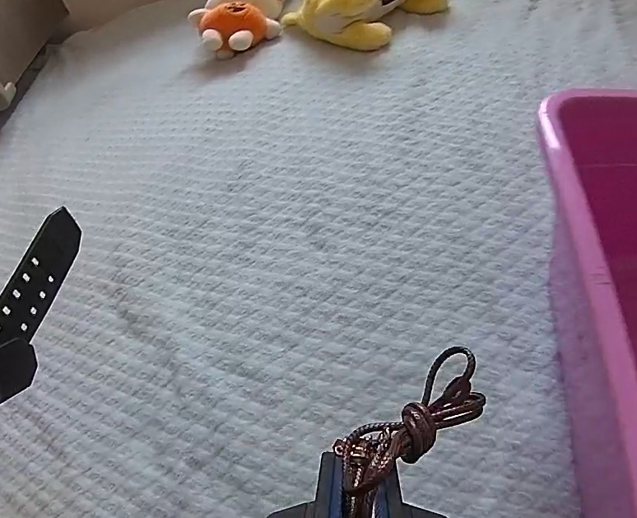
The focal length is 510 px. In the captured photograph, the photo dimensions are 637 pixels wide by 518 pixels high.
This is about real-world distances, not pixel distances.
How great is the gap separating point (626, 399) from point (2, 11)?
1.236 m

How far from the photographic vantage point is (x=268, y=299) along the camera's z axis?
49.0 cm

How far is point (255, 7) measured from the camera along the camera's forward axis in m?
0.786

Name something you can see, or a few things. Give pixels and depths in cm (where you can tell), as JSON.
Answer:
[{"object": "bin", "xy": [599, 371]}, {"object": "watch", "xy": [23, 297], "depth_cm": 15.6}, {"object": "brown knotted cord necklace", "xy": [418, 425]}]

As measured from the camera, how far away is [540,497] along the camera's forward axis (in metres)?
0.322

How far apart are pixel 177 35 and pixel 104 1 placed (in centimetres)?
39.8

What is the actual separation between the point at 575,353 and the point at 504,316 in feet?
0.350

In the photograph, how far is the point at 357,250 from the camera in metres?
0.502

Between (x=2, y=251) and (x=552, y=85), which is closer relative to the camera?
(x=552, y=85)

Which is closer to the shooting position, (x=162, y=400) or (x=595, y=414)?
(x=595, y=414)

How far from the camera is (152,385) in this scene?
46.4cm

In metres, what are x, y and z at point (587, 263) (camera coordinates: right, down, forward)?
(0.138, -0.002, 0.236)

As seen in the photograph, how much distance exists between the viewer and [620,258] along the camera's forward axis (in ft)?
1.400

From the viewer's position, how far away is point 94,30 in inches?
43.44

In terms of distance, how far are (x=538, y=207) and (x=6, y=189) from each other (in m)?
0.823

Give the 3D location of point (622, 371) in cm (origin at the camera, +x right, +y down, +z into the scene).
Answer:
(13.9, 4.7, 19.7)

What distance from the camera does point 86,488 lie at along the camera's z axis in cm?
41.1

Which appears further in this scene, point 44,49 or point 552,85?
point 44,49
